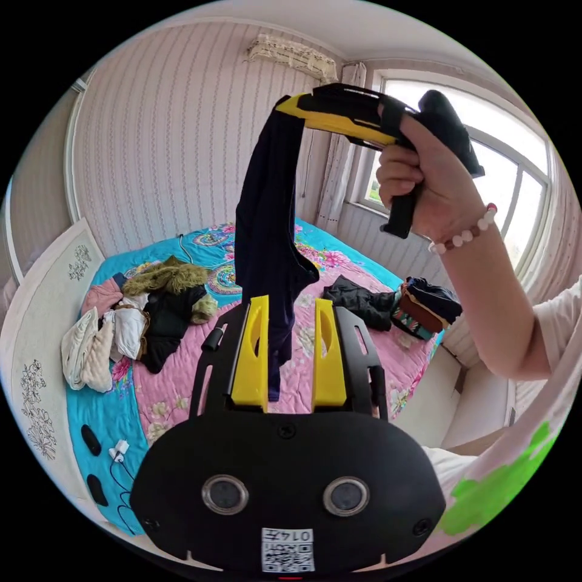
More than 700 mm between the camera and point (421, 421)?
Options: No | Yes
Yes

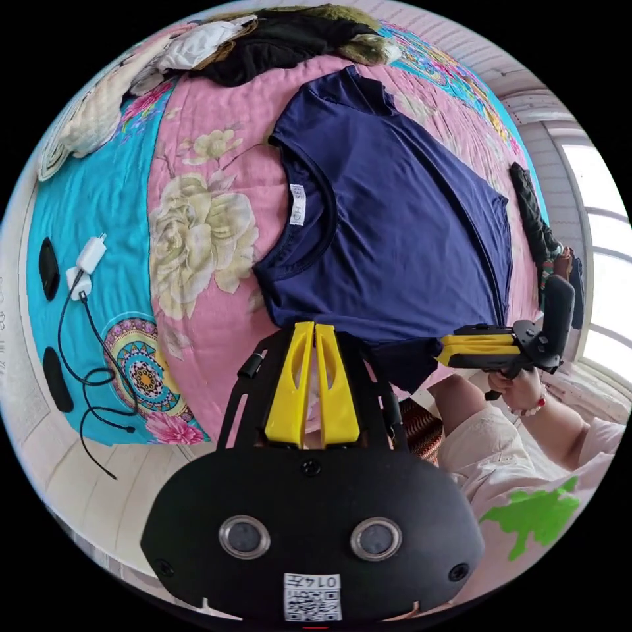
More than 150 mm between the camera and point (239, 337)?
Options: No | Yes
Yes

